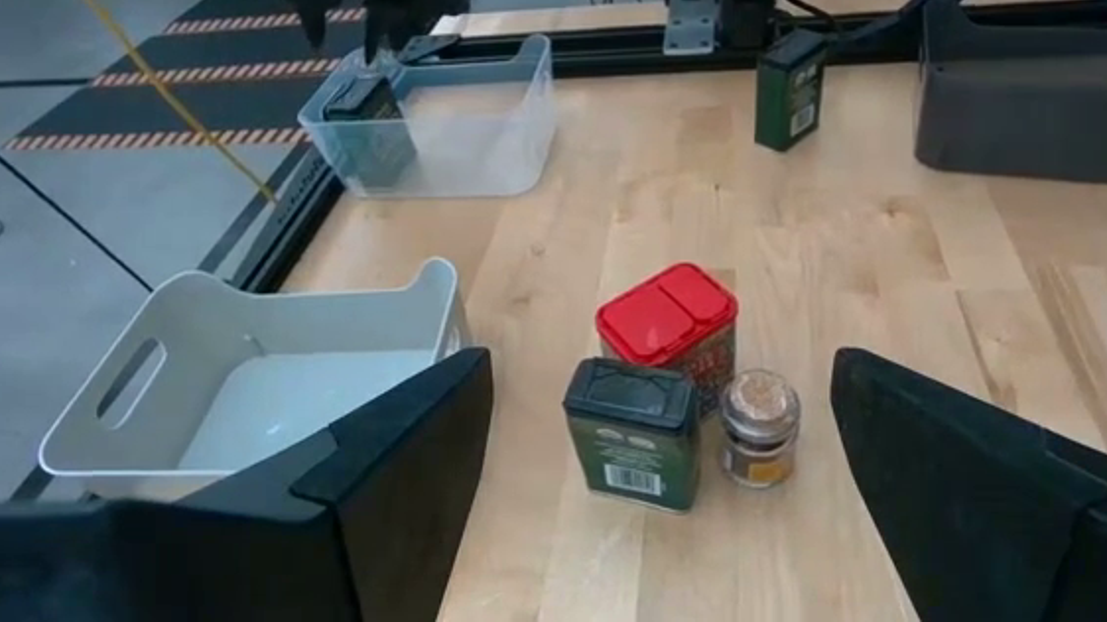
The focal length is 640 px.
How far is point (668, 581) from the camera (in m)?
0.306
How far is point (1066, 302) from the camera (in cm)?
39.1
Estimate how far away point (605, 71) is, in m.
0.662
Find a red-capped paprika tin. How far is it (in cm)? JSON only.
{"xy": [668, 323], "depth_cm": 31.6}
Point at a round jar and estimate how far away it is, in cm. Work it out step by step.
Location: (761, 412)
Endpoints: (725, 429), (798, 429)
Size in pixels = 798 - 725 = 73 px
Physical size ≈ 3.4 cm
Distance = focal length · physical size / size in pixels = 640 · 3.4 / 73 = 29.8 cm
